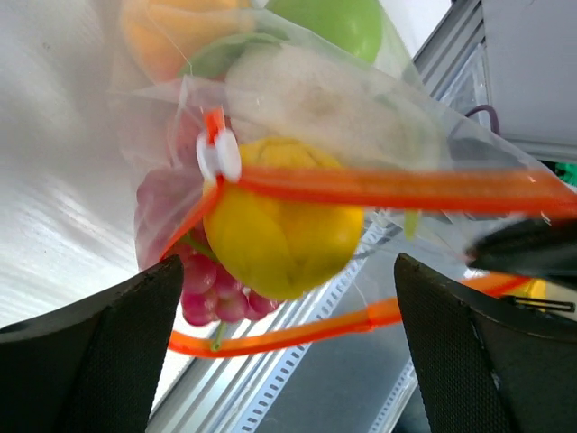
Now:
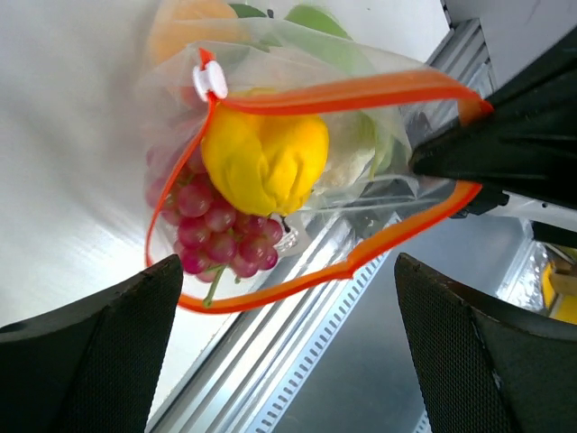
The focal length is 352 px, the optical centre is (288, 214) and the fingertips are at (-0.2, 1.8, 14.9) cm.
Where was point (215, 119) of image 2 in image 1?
[224, 197]
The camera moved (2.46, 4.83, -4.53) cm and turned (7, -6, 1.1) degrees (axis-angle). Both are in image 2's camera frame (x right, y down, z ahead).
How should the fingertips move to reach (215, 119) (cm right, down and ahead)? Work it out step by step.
Same point in image 1: (224, 197)
Lens distortion: small
Without the rotation = (224, 197) rotated by (-7, 6, -1.1) degrees = (262, 241)
Shift in y = 241 - 119 = 122 px
Pixels from centre = 241 - 214 = 27 px
Depth = (focal length * move down - pixels from centre * move ahead) / shift = (352 * 4.83 - 27 * (-4.53)) / 122 = (1700.16 - (-122.31)) / 122 = 1822.47 / 122 = 14.9 cm
Right of the camera = (x - centre x) * depth / focal length = (215 - 288) * 14.9 / 352 = -3.1 cm
Down from the camera = (y - centre y) * depth / focal length = (119 - 214) * 14.9 / 352 = -4.0 cm
Offset = (right, down, depth) - fingertips = (-3.1, -4.0, 14.9) - (-0.2, 1.8, 14.9) = (-2.9, -5.8, 0.0) cm
Is that point where the fingertips would close? no
